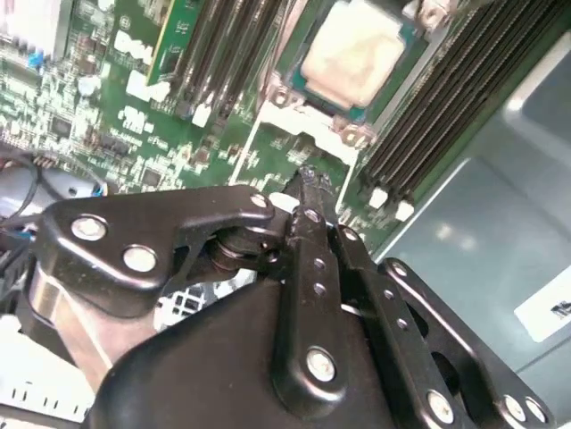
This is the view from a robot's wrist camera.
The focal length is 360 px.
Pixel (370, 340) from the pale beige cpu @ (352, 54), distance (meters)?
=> Between pixel (370, 340) and the pale beige cpu @ (352, 54), the distance is 0.147 m.
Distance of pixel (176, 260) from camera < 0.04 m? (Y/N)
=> N
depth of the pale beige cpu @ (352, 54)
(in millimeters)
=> From the lens, the pale beige cpu @ (352, 54) is about 179 mm away.
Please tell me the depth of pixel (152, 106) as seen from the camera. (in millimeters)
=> Relative to the camera, pixel (152, 106) sits at a depth of 203 mm.
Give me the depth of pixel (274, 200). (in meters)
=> From the viewpoint of this photo, pixel (274, 200) is 0.134 m away.
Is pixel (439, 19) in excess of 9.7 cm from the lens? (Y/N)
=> Y
